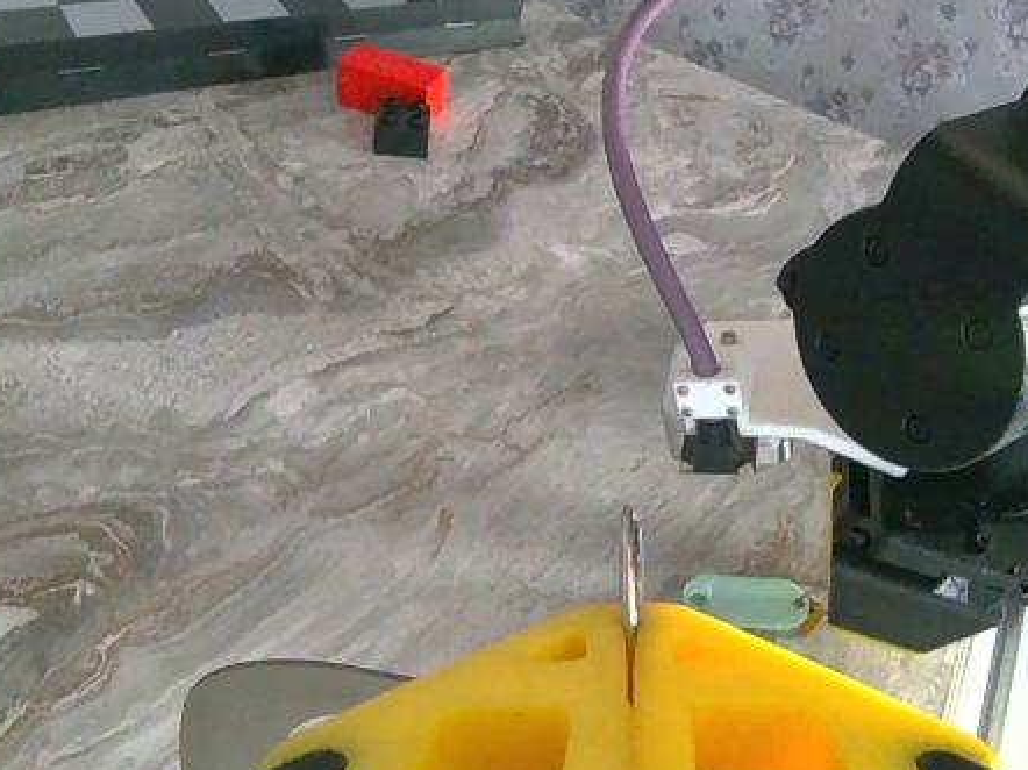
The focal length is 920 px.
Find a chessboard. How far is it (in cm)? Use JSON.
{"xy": [56, 8], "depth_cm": 51.1}
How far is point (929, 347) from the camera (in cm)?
18.5
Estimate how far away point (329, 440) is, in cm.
37.3
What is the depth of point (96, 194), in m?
0.459
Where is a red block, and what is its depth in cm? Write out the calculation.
Pixel: (377, 73)
Endpoints: (337, 76), (446, 84)
Size in the image = √((446 - 337)² + (84 - 76)²) = 109 px
Real size ≈ 6.7 cm
Distance from the camera = focal length × real size / size in the image = 920 × 6.7 / 109 = 56.6 cm
